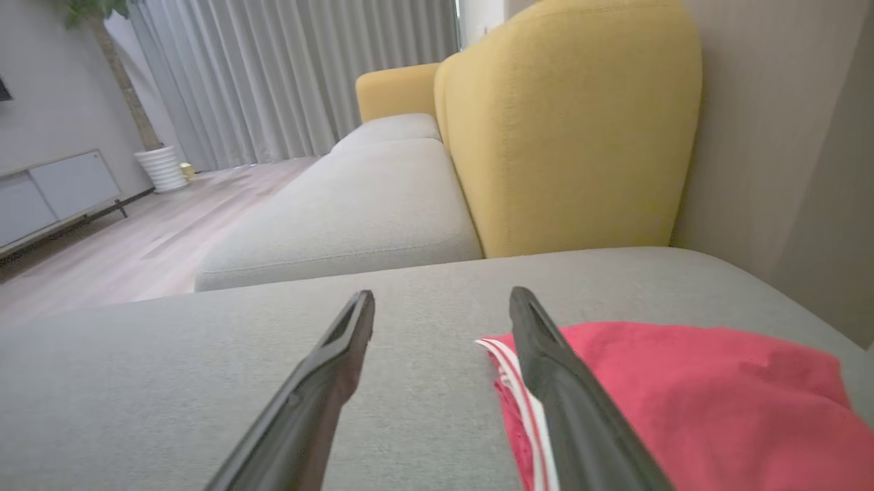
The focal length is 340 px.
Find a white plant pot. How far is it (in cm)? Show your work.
Position in the image: (163, 168)
Edges: (148, 175), (178, 162)
Size in pixels = √((178 − 148)² + (175 − 162)²) = 33 px
Real size ≈ 27.5 cm
Depth = focal length × real size ÷ size in pixels = 340 × 27.5 ÷ 33 = 283.3 cm
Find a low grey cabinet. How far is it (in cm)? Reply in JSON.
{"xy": [62, 190], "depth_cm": 194.8}
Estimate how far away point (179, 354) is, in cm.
33.7
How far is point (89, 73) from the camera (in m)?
2.504
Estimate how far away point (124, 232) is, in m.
2.079
